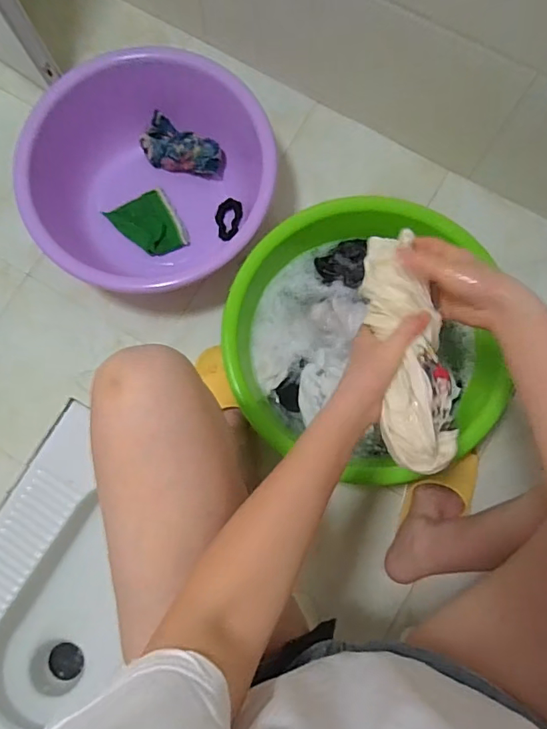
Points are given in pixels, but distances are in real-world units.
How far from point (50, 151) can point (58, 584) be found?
81.5 cm

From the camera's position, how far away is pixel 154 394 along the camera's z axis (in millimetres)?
392

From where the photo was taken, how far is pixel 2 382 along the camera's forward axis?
88.7 centimetres

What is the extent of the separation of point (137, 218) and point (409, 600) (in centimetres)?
81.9

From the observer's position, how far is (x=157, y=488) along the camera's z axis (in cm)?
39.7

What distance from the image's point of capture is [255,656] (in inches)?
14.24

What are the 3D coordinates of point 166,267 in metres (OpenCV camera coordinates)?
(-0.201, -0.182, 0.919)

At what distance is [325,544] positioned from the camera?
0.833 m

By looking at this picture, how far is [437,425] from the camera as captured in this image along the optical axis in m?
0.486

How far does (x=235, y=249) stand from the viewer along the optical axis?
81.5 cm

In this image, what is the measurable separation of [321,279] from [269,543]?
54.9cm

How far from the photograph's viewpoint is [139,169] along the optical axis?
94.8cm

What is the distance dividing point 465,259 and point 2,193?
2.977 ft

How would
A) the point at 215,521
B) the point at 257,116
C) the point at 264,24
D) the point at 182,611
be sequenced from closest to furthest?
the point at 182,611 → the point at 215,521 → the point at 257,116 → the point at 264,24

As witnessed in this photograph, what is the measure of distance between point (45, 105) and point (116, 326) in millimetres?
380

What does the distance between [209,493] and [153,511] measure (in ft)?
0.155

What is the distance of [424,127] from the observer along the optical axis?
87.2 centimetres

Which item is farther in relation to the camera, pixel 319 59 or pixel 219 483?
pixel 319 59

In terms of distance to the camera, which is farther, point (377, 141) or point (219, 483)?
point (377, 141)

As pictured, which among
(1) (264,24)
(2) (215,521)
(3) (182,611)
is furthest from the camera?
(1) (264,24)

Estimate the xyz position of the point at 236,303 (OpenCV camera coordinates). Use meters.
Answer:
(-0.057, -0.095, 0.764)

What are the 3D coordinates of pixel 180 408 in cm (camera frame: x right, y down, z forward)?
(-7.6, 3.6, 40.1)

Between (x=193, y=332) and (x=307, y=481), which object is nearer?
(x=307, y=481)
